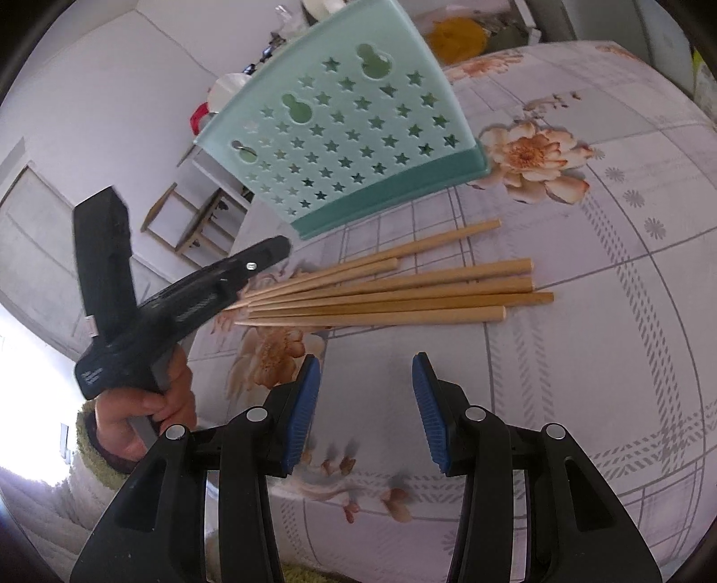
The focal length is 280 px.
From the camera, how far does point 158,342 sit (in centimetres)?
10.9

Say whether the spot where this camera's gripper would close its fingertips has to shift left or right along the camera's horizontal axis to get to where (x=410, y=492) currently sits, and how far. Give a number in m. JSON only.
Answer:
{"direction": "right", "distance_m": 0.018}

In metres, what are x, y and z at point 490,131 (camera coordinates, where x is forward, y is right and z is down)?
(0.190, 0.107, -0.140)

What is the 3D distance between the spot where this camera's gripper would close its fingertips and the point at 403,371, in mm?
18

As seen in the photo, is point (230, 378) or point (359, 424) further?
point (230, 378)

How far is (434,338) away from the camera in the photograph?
0.13 m

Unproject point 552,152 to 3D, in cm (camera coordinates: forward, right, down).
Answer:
(14.3, 13.2, -10.1)

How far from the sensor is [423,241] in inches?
6.44

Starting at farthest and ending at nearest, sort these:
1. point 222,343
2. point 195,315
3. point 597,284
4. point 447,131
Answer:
1. point 222,343
2. point 447,131
3. point 195,315
4. point 597,284

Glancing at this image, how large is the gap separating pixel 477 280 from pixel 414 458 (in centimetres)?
9.3

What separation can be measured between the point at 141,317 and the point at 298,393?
0.09m

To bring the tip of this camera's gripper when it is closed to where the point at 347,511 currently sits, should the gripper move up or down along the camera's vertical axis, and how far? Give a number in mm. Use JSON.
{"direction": "down", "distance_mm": 69}

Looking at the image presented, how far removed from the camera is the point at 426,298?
0.14m

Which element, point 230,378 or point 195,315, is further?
point 230,378

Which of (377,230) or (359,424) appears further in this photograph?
(377,230)

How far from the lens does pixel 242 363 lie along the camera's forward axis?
21.8 centimetres

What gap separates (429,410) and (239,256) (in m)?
0.15

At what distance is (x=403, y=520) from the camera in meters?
0.09

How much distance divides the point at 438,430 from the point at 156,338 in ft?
0.44

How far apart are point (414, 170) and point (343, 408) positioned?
161mm

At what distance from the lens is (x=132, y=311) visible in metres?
0.11

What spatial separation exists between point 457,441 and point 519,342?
0.195ft

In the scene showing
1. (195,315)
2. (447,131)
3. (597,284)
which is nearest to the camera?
(597,284)

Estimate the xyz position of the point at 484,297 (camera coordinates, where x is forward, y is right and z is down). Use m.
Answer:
(0.125, 0.057, 0.001)

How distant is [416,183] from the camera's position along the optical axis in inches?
7.38

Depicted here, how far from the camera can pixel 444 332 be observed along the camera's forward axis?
0.431 feet

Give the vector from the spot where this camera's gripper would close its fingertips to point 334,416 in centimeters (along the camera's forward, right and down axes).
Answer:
(1.0, -1.8, 3.0)
